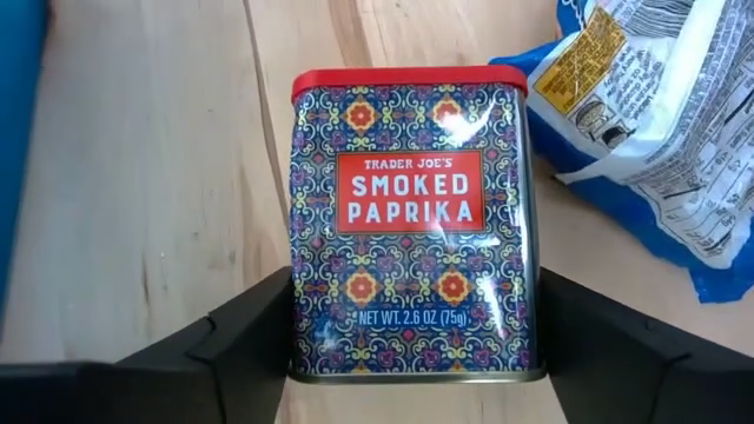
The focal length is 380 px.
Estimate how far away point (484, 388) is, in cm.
12.9
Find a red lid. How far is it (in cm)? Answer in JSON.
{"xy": [503, 74], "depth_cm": 9.3}
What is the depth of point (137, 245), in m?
0.138
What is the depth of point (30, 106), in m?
0.146
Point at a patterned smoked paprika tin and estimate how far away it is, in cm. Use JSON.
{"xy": [415, 234], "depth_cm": 9.0}
